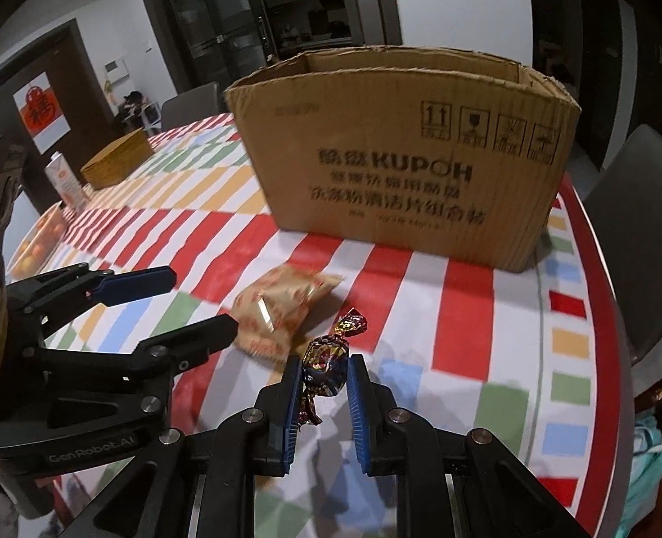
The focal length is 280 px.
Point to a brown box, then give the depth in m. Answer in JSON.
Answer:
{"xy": [116, 163], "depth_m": 0.530}

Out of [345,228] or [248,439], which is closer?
[248,439]

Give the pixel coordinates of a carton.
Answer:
(66,181)

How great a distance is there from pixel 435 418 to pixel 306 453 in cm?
8.2

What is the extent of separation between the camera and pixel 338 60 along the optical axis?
9.20 inches

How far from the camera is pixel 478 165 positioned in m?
0.141

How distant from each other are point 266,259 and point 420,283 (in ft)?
0.449

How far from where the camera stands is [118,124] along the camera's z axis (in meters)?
1.526

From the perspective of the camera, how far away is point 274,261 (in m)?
0.248

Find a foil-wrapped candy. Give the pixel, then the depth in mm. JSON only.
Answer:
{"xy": [327, 361], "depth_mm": 110}

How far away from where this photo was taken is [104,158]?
499 millimetres

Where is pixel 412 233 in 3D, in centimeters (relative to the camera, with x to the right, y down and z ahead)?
(6.4, -2.8, 21.1)

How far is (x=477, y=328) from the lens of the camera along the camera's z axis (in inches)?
6.86

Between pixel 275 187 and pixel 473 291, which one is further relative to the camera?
pixel 275 187

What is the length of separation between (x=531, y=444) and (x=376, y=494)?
0.103 meters

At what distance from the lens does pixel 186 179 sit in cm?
42.4

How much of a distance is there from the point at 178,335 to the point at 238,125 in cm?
15.9

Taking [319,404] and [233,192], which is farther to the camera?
[233,192]

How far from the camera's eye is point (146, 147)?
0.608m

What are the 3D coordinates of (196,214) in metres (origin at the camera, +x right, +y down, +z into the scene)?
(-0.177, -0.074, 0.332)
